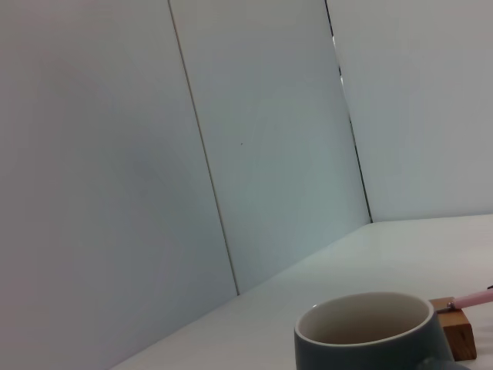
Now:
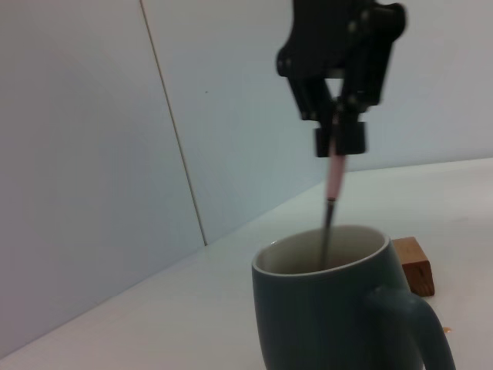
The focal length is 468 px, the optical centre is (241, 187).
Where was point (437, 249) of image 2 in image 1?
[476, 309]
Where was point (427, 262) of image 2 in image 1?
[468, 325]
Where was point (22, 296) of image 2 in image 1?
[63, 345]
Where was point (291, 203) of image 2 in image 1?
[323, 253]
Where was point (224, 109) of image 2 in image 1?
[258, 160]
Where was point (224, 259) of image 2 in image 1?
[258, 311]
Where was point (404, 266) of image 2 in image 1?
[445, 329]
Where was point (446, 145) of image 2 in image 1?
[480, 197]
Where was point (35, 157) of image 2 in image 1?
[81, 210]
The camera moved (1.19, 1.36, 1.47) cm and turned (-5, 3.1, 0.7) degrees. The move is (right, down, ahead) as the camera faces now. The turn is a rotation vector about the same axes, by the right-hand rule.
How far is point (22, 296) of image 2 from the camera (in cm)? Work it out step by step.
Same point in image 1: (63, 345)
Lens distortion: small
Without the rotation = (63, 345) rotated by (5, -3.1, -0.7) degrees = (40, 306)
Disparity in x = 40 - 22 = 18 px
Pixels from centre = 40 - 241 = -201 px
Depth = (focal length * move right - pixels from centre * move ahead) / disparity = (468 * 1.19 - (-201) * 1.47) / 18 = (556.92 - (-295.47)) / 18 = 852.39 / 18 = 47.4 cm
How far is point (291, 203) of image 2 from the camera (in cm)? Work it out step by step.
Same point in image 1: (323, 253)
Lens distortion: small
Without the rotation = (323, 253) rotated by (5, -3.1, -0.7) degrees = (297, 211)
Disparity in y = 211 - 203 = 8 px, too small to triangulate
Estimated depth: about 78.2 cm
